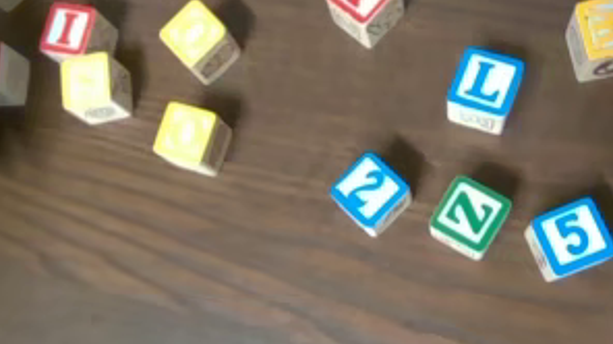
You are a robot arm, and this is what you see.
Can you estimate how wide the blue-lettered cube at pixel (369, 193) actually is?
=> 3.3cm
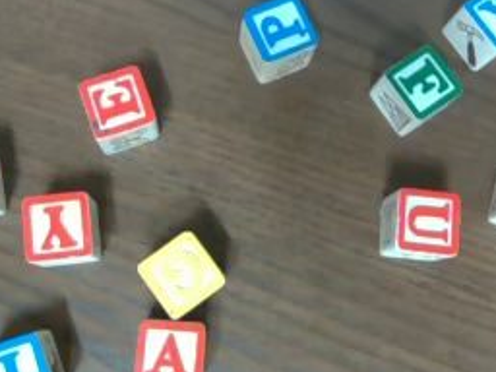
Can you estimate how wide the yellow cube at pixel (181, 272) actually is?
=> 3.0cm
